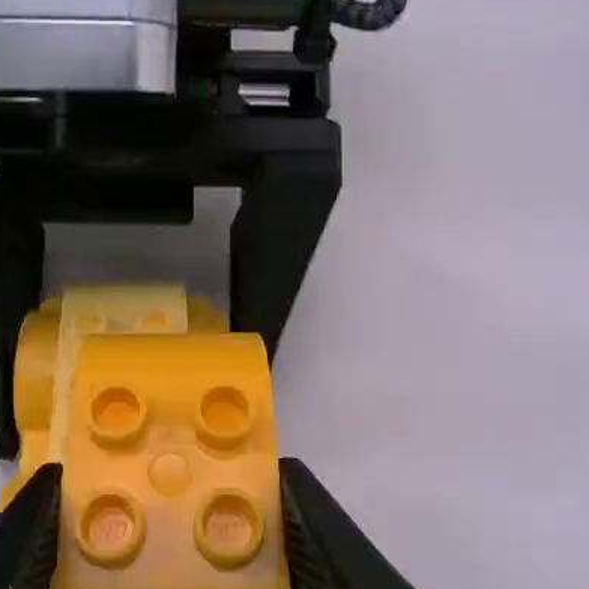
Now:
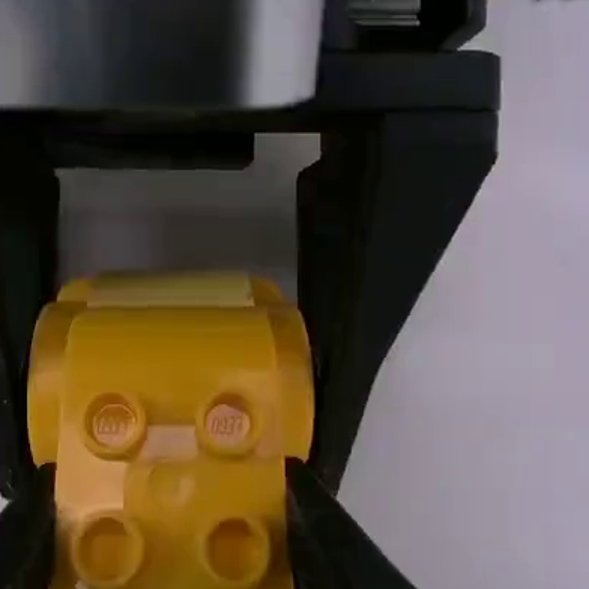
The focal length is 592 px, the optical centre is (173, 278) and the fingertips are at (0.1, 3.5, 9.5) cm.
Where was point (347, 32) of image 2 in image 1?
[239, 104]
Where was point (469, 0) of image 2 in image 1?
[317, 89]
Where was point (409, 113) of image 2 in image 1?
[282, 155]
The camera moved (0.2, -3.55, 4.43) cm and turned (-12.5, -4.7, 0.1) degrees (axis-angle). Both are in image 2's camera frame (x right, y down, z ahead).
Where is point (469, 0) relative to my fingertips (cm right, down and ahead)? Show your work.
Match in image 1: (317, 89)
Lens distortion: small
Corrected for the turn = (317, 89) rotated by (12.5, 4.7, -0.1) degrees = (387, -74)
Disparity in x = 387 − 469 = -82 px
Pixels from centre = 387 − 173 = 214 px
Depth = (focal length × move right − pixels from centre × move ahead) / disparity = (592 × 0.2 − 214 × 4.43) / (-82) = (118.4 − 948.02) / (-82) = -829.62 / (-82) = 10.1 cm
Right of the camera = (x − centre x) × depth / focal length = (469 − 173) × 10.1 / 592 = 5.0 cm
Down from the camera = (y − centre y) × depth / focal length = (0 − 278) × 10.1 / 592 = -4.7 cm
From the fingertips = (right, down, depth) − fingertips = (5.0, -4.7, 10.1) − (0.1, 3.5, 9.5) = (4.9, -8.2, 0.6) cm
Would the fingertips close on that exact spot? no
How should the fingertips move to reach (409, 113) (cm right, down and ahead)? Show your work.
Match in image 1: (282, 155)
Lens distortion: small
Corrected for the turn = (282, 155) rotated by (12.5, 4.7, -0.1) degrees = (343, 7)
Disparity in y = 7 − 113 = -106 px
Pixels from centre = 7 − 278 = -271 px
Depth = (focal length × move down − pixels from centre × move ahead) / disparity = (592 × (-3.55) − (-271) × 4.43) / (-106) = (-2101.6 − (-1200.53)) / (-106) = -901.07 / (-106) = 8.5 cm
Right of the camera = (x − centre x) × depth / focal length = (409 − 173) × 8.5 / 592 = 3.4 cm
Down from the camera = (y − centre y) × depth / focal length = (113 − 278) × 8.5 / 592 = -2.4 cm
From the fingertips = (right, down, depth) − fingertips = (3.4, -2.4, 8.5) − (0.1, 3.5, 9.5) = (3.3, -5.9, -1.0) cm
Would the fingertips close on that exact spot? no
